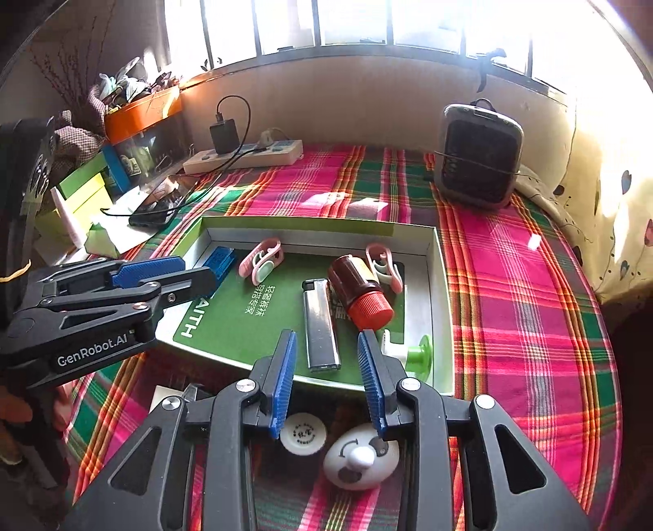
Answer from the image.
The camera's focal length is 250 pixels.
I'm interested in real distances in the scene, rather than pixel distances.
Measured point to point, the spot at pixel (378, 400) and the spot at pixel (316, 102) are 52 cm apart.
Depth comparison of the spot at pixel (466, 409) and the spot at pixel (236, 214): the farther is the spot at pixel (236, 214).
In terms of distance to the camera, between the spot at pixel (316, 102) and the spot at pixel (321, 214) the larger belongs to the spot at pixel (316, 102).
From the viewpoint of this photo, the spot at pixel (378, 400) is 7 cm away.
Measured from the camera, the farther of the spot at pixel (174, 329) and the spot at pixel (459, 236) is the spot at pixel (459, 236).
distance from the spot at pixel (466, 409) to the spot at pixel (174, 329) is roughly 22 cm
